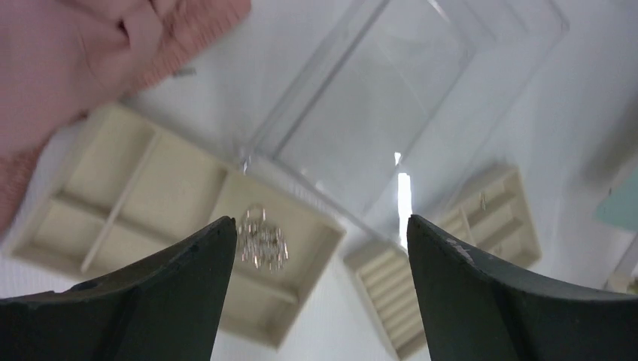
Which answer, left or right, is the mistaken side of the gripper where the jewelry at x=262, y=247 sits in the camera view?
Right
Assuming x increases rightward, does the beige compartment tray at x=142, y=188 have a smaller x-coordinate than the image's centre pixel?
Yes
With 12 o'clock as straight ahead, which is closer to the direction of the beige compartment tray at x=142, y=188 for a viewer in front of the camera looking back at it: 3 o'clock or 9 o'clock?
3 o'clock
